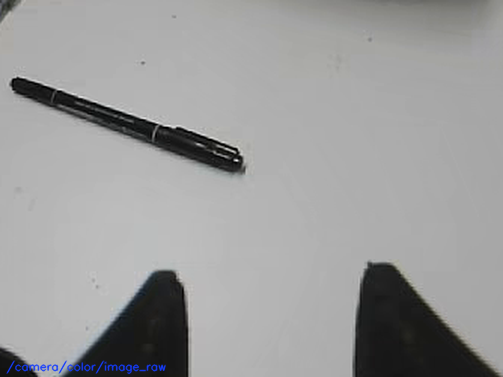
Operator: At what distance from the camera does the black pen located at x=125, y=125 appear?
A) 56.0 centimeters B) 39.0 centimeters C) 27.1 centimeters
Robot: B
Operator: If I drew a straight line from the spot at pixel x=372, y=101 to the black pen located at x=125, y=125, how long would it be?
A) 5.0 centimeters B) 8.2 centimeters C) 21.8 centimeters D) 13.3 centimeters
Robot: D
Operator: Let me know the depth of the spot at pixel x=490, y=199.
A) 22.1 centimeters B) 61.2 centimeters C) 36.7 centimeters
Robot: C
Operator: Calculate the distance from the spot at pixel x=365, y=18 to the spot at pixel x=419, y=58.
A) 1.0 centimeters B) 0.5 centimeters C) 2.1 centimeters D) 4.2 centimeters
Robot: D
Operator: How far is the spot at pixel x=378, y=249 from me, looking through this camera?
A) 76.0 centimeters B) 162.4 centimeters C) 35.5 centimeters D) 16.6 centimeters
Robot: C
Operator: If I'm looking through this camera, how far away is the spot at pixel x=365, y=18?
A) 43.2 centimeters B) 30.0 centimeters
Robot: A
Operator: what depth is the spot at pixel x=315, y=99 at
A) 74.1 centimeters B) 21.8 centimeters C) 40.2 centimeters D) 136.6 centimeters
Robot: C
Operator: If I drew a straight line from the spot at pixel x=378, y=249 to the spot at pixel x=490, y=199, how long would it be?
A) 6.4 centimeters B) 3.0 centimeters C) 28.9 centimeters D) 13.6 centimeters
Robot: A
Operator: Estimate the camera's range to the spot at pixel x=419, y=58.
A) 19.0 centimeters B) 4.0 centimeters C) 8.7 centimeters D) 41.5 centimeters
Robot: D
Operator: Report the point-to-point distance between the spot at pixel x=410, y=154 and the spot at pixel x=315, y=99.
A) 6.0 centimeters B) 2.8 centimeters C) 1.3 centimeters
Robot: A
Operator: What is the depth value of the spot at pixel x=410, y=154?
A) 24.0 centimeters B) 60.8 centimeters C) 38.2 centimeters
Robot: C
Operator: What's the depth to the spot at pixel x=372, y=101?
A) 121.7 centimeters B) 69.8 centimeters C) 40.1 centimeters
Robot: C
